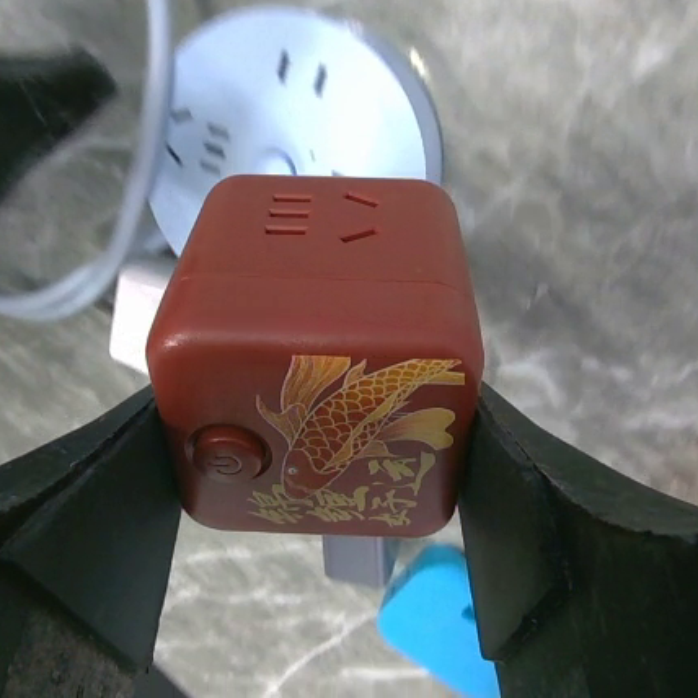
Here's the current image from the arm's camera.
The glossy red cube adapter — depth?
Options: 0.102 meters | 0.059 meters
0.102 meters
I need the width of the glossy red cube adapter.
Options: 0.054 meters | 0.017 meters | 0.097 meters | 0.030 meters
0.054 meters
